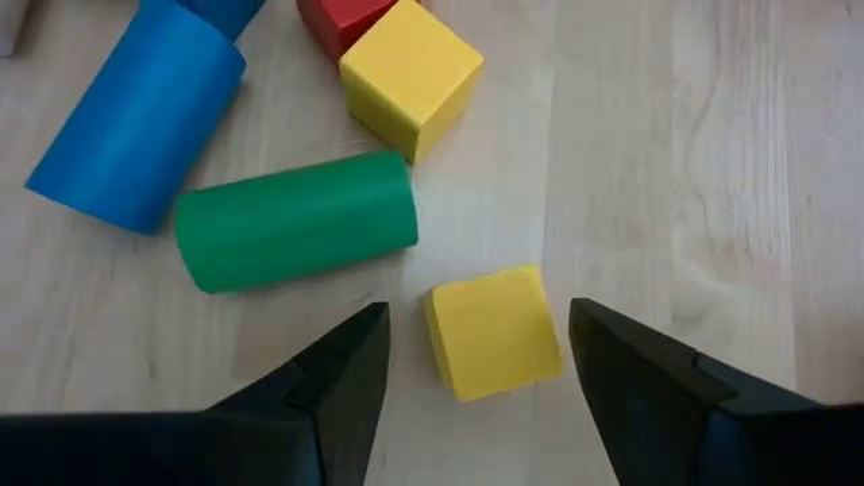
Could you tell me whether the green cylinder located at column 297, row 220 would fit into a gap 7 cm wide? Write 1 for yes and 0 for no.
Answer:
1
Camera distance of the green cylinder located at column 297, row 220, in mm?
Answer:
Around 113 mm
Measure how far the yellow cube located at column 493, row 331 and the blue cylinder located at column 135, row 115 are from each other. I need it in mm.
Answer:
Around 109 mm
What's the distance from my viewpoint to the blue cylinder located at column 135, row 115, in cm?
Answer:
Around 11.4 cm
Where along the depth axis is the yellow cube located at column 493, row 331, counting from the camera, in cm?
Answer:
Around 11.2 cm
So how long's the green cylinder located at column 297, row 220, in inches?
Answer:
Around 2.4 in
